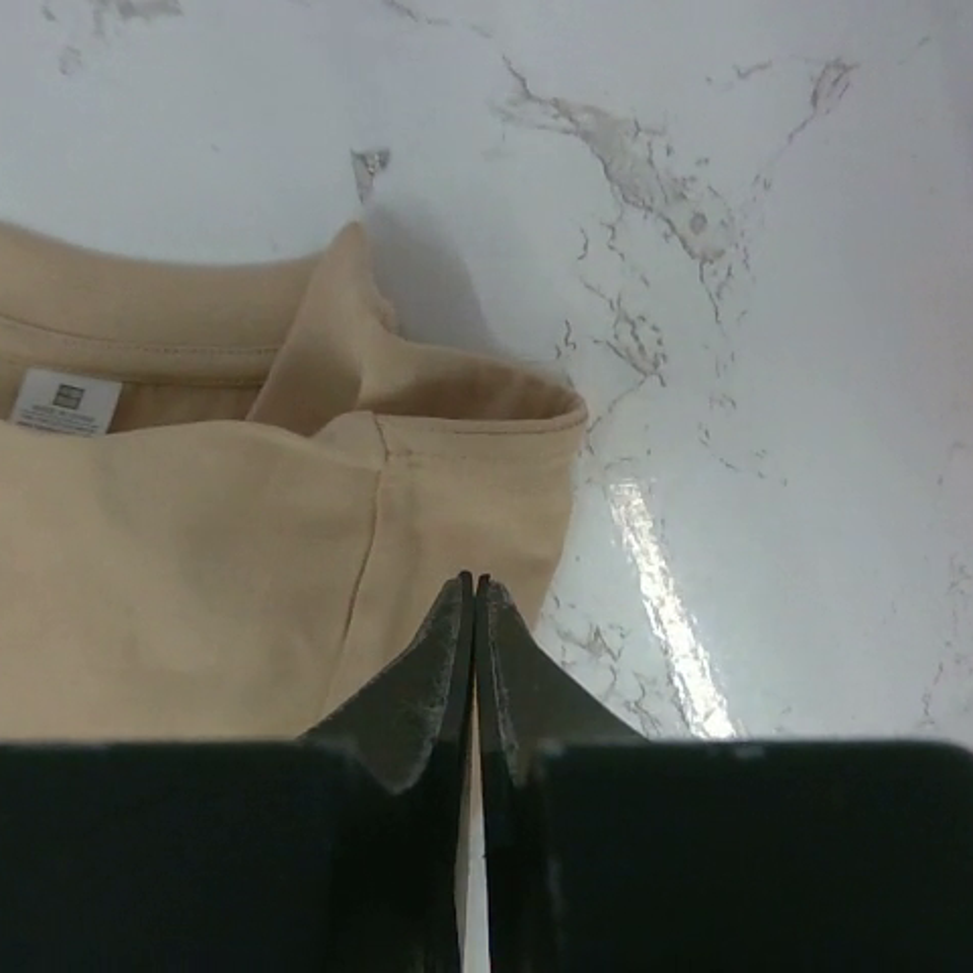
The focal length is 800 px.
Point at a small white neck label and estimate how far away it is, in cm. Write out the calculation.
Location: (53, 404)
Edge pixels: (18, 395), (112, 411)
Size in pixels = √((112 − 18)² + (411 − 395)²) = 95 px
Real size ≈ 2.4 cm
Distance from the camera = focal length × real size ÷ size in pixels = 800 × 2.4 ÷ 95 = 20.2 cm
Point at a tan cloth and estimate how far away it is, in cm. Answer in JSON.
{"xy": [193, 572], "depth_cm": 18.6}
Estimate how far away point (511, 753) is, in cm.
7.4
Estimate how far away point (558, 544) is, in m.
0.199
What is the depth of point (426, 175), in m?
0.192
